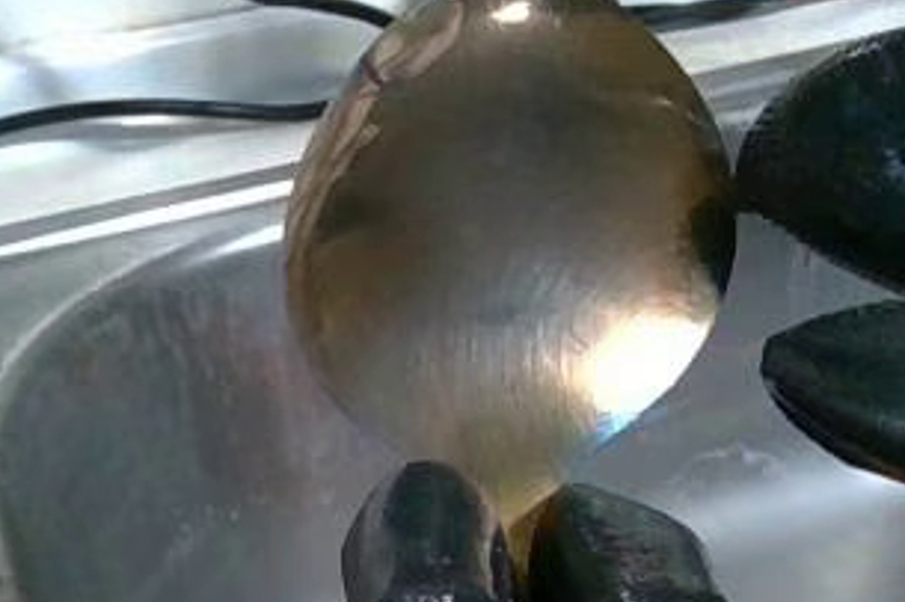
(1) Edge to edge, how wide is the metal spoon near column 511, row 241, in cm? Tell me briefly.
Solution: About 5 cm.
